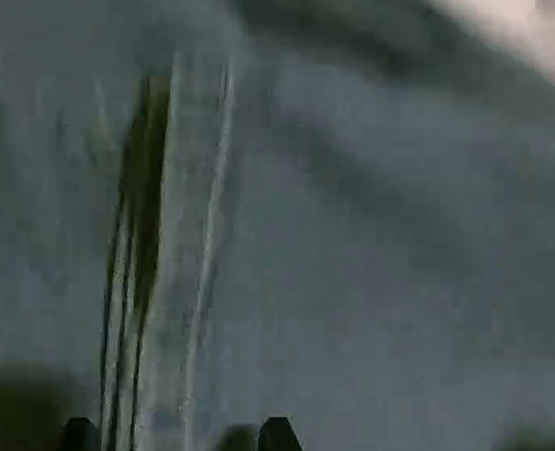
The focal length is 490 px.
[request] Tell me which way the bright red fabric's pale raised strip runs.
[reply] The fabric is a dull blue-grey rather than bright red, and its pale strip runs roughly up and down.
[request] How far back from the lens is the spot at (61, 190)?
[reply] 12 cm
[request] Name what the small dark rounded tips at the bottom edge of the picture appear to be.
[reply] The gripper's finger tips
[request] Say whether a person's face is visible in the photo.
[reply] No, no face is visible.
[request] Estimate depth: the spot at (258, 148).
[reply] 13 cm
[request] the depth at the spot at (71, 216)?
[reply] 12 cm
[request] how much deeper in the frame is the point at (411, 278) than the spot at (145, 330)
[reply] 2 cm
